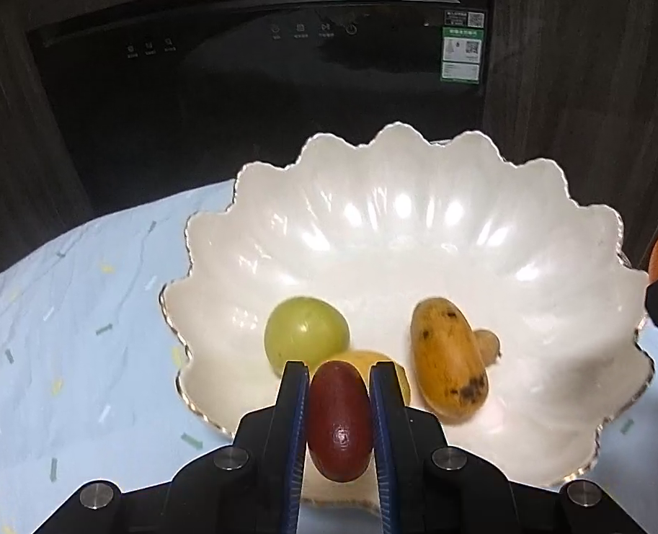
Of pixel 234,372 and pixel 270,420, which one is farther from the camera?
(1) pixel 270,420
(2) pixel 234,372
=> 2
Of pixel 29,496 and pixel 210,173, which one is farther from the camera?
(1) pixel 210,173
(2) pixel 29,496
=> 1
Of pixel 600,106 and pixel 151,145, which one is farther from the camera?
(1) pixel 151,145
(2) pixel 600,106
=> 1
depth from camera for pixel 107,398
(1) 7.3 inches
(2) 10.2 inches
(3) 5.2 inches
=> 2
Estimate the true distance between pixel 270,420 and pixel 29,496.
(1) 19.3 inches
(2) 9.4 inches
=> 2
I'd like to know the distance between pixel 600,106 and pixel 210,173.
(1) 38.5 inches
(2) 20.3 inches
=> 2
